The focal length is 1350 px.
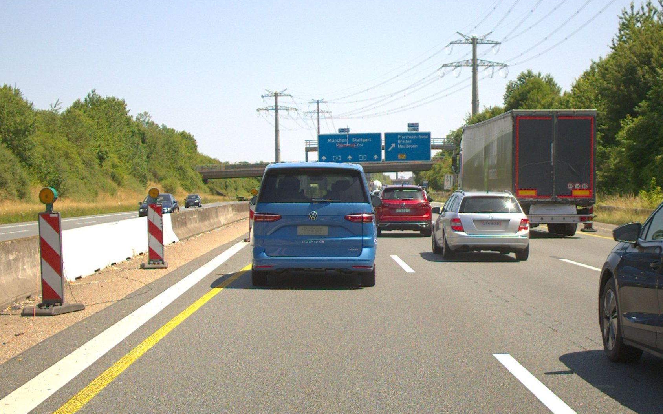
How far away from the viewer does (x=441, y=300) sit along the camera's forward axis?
18.0 metres

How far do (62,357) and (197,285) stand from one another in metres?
8.70

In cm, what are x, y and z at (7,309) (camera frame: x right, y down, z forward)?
(-389, 121, 1615)

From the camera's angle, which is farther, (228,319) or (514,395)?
(228,319)

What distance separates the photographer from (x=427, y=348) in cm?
1254

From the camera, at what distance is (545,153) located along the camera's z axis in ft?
132

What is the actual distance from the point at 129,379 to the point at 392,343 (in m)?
3.39

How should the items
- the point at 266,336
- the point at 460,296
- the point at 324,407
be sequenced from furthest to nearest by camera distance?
the point at 460,296 → the point at 266,336 → the point at 324,407

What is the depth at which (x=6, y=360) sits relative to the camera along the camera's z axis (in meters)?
11.6

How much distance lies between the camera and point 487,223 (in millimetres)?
27007

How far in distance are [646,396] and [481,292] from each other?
9518 mm

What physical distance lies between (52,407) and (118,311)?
697cm

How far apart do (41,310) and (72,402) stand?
21.4ft

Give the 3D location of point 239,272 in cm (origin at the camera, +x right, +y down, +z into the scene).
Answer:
(-161, 113, 2332)

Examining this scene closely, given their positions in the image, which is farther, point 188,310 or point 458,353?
point 188,310

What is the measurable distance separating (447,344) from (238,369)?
251cm

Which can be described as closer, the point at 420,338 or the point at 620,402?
the point at 620,402

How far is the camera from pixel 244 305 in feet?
56.0

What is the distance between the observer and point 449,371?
11.1m

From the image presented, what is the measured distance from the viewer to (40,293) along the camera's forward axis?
18183 millimetres

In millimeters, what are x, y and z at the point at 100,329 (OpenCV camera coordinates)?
(-2413, 1275, 14100)

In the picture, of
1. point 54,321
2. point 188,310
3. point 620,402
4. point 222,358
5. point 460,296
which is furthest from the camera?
point 460,296

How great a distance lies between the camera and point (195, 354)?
12.1m
